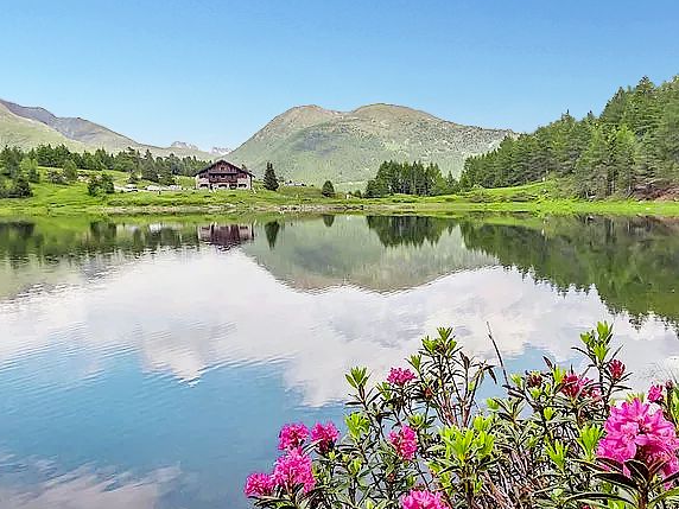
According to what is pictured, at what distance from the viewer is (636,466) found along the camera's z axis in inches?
78.9

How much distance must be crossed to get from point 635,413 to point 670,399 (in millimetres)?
1449

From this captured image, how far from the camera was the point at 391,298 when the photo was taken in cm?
2300

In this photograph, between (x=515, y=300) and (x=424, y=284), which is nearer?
(x=515, y=300)

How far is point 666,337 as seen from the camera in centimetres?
1484

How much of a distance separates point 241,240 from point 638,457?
50641mm

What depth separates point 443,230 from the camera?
57573 millimetres

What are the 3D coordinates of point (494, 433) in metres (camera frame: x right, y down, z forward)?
(1.19, 1.37, 4.08)

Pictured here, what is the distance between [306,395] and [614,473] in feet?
33.0

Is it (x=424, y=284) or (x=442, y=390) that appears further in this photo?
(x=424, y=284)

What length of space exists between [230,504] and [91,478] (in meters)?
2.57

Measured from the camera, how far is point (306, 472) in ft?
13.4

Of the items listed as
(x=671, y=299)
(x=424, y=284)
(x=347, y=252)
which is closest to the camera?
(x=671, y=299)

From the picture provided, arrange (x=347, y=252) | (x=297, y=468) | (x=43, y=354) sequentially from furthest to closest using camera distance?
(x=347, y=252) > (x=43, y=354) > (x=297, y=468)

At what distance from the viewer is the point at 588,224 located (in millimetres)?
58242

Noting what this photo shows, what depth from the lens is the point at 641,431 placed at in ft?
6.78

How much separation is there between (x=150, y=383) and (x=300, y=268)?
19.6m

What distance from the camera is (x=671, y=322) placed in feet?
53.9

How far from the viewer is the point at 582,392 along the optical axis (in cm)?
440

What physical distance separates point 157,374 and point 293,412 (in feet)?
15.3

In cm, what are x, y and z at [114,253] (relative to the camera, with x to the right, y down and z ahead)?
(-1644, -9, 4055)

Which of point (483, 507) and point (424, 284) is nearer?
point (483, 507)

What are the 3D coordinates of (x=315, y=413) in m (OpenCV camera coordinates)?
(-0.47, 3.13, 10.70)
